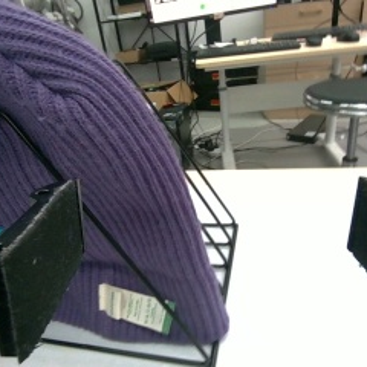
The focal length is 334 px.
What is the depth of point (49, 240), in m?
0.08
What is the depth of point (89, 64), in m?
0.15
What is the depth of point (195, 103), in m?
2.93
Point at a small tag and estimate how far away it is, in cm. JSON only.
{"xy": [135, 306], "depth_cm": 23.4}
